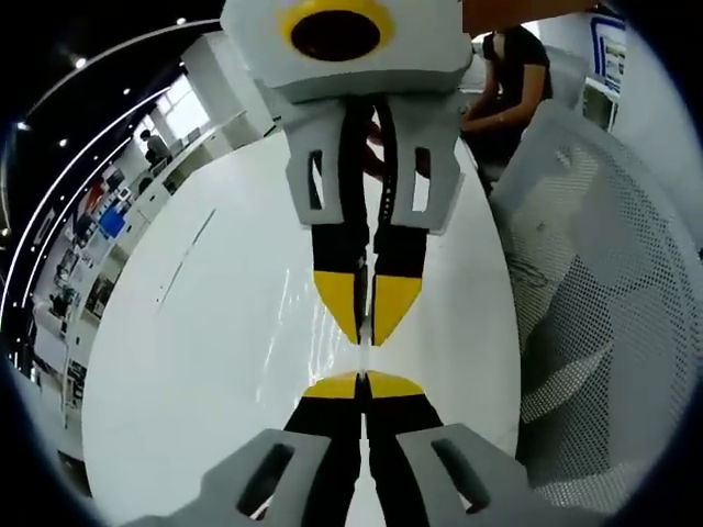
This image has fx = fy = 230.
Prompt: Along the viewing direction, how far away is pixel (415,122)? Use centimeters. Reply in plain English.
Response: Pixel (415,122) sits about 7.9 cm away.

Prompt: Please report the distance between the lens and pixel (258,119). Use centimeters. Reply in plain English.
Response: It's roughly 331.5 cm from the lens.

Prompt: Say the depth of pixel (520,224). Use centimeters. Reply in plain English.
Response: 23.6 cm from the camera.

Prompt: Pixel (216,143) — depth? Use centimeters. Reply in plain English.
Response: Looks like 242.6 cm.

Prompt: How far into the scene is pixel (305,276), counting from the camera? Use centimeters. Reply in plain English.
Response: About 28.1 cm from the camera.

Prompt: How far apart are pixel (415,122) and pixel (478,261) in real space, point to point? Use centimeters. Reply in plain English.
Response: Approximately 19.2 cm.

